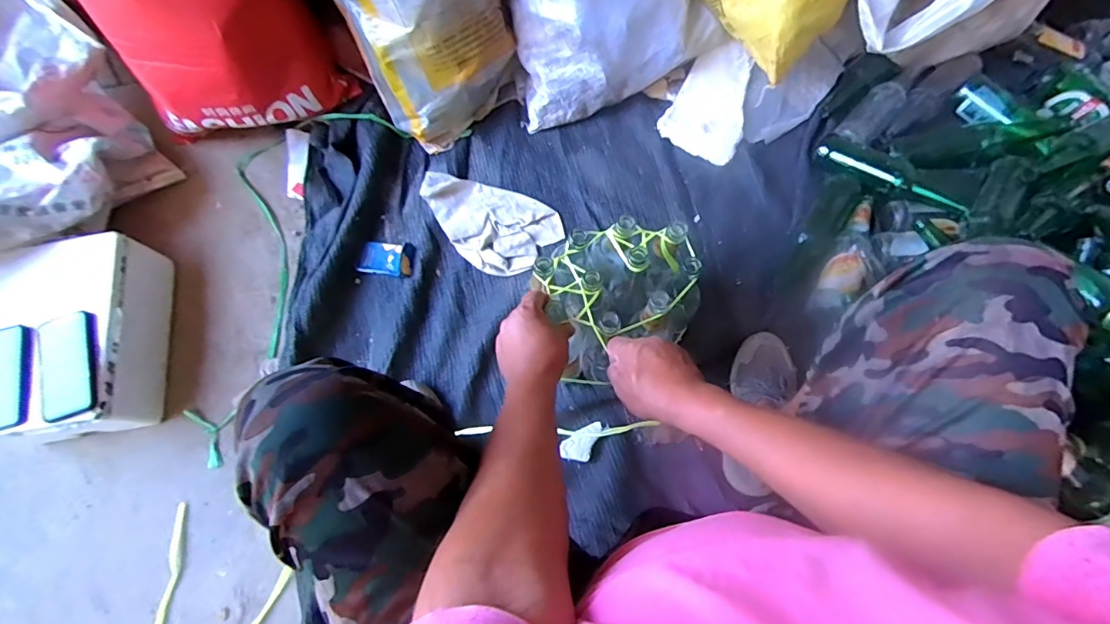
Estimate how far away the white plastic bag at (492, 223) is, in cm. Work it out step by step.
Edge pixels: (419, 193), (565, 232)
True size ~ 28.4 cm
Size in the image = sqrt((565 - 419)**2 + (232 - 193)**2) = 151 px
Focal length ~ 510 px
Depth = focal length * true size / size in the image = 510 * 28.4 / 151 = 95.9 cm
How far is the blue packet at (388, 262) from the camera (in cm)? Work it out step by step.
Edge pixels: (360, 256), (412, 262)
True size ~ 9.8 cm
Size in the image = sqrt((412 - 360)**2 + (262 - 256)**2) = 52 px
Depth = focal length * true size / size in the image = 510 * 9.8 / 52 = 96.1 cm
